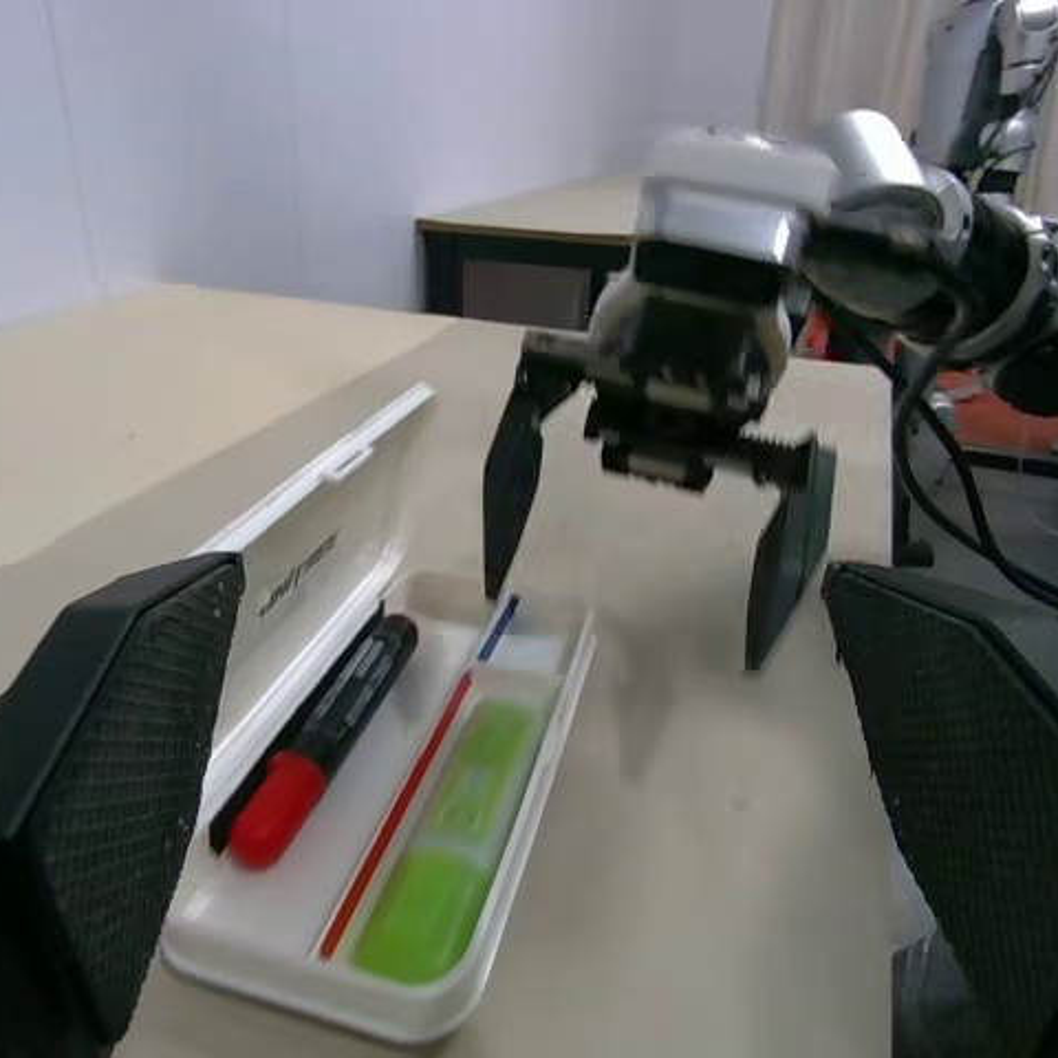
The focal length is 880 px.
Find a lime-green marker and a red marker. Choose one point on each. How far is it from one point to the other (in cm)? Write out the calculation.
Lime-green marker: pixel (417, 935), depth ~ 22.1 cm
Red marker: pixel (298, 770), depth ~ 26.3 cm
Gap across the image ~ 4.9 cm
Depth gap = 26.3 - 22.1 = 4.2 cm
Distance = sqrt(gap across the image**2 + depth gap**2) = sqrt(4.9**2 + 4.2**2) = 6.5 cm
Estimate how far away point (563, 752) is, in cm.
29.3
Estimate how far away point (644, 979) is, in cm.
21.7
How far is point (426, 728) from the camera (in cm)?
29.8
